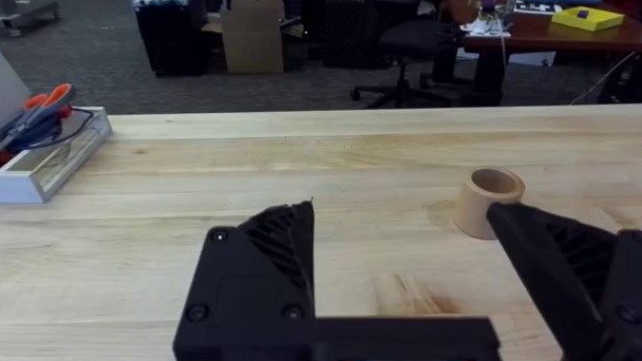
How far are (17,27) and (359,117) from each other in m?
5.270

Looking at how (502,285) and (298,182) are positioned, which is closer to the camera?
(502,285)

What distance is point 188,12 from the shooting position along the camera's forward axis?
2861mm

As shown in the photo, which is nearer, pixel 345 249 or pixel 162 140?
pixel 345 249

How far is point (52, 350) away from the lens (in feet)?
1.021

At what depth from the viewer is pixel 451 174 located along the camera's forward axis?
50.7cm

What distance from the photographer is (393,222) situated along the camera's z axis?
43.4 centimetres

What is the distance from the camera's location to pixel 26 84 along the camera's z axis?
3.059 m

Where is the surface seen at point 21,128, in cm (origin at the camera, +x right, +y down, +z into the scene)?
(-39.6, -6.9, 50.2)

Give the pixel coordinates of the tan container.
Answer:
[489, 203]

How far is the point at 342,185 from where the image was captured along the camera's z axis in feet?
1.607

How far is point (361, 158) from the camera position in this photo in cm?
53.9

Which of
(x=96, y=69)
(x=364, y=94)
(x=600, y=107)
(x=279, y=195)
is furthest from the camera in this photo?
(x=96, y=69)

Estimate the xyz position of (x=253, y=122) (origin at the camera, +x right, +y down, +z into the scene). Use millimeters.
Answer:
(-110, -94, 627)

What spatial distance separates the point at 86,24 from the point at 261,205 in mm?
5239

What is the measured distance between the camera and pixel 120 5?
5349 millimetres

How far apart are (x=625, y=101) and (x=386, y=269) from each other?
276.7 cm

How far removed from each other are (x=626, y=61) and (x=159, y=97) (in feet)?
10.094
